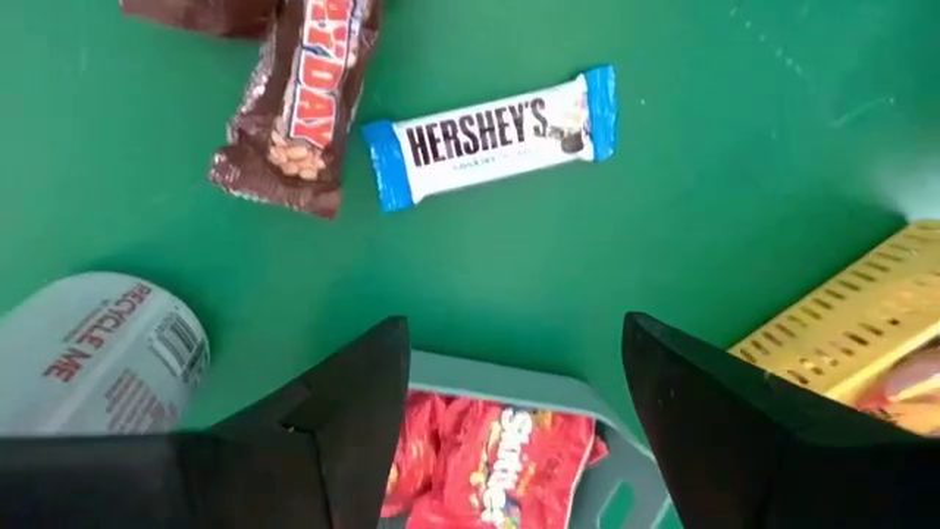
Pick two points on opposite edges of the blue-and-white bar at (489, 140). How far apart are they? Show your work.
Real size ≈ 9.4 cm
Endpoints: (374, 169), (616, 109)
Size in pixels = sqrt((616 - 374)^2 + (169 - 109)^2) = 249 px
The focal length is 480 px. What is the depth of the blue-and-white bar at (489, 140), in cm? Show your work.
Distance from the camera = focal length * real size / size in pixels = 480 * 9.4 / 249 = 18.1 cm
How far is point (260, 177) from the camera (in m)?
0.159
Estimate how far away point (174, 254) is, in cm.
18.1
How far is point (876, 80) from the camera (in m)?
0.198
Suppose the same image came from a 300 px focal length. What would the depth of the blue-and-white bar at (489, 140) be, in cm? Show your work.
Distance from the camera = focal length * real size / size in pixels = 300 * 9.4 / 249 = 11.3 cm
